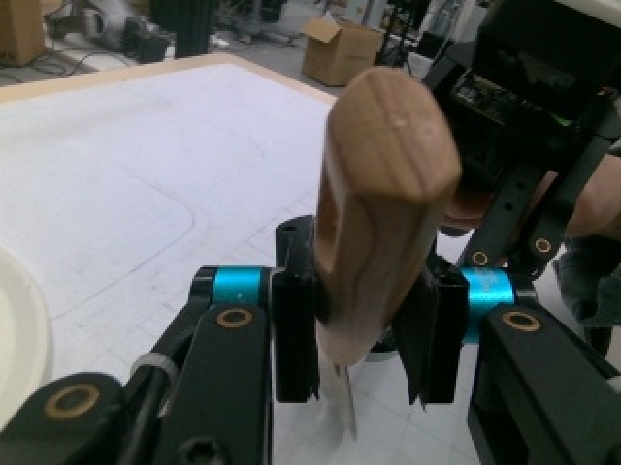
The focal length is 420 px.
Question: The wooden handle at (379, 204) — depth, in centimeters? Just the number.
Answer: 5.7

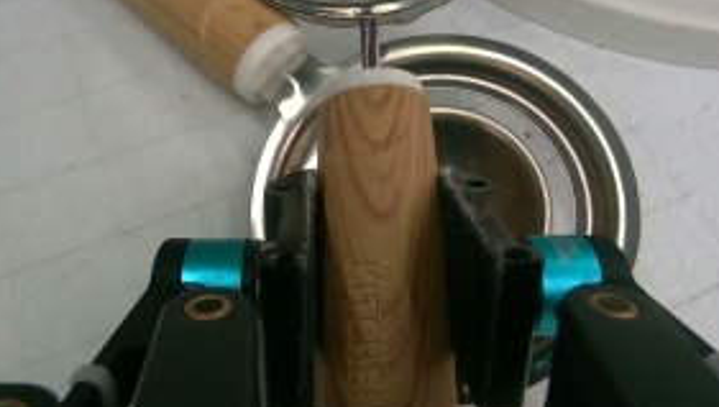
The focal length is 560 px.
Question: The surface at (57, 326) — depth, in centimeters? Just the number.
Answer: 10.5

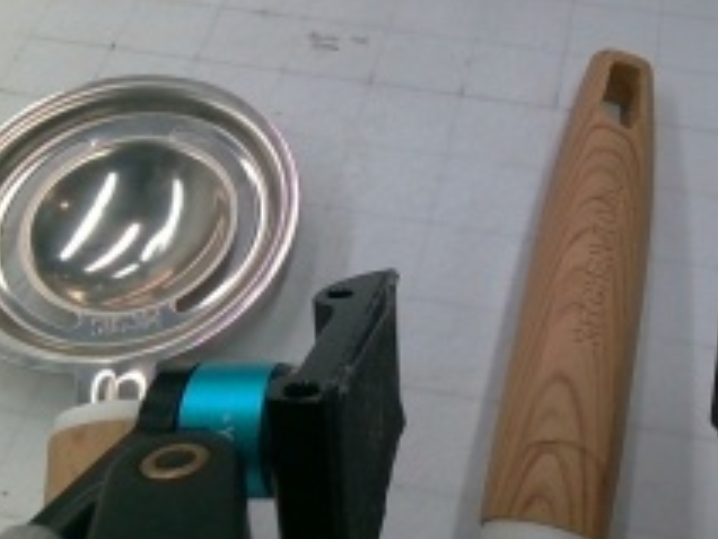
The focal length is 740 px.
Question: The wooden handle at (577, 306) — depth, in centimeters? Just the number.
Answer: 12.7

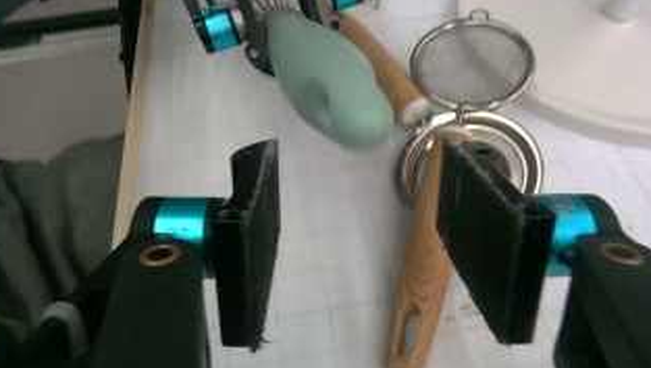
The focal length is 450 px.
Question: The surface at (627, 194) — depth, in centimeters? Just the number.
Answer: 23.8

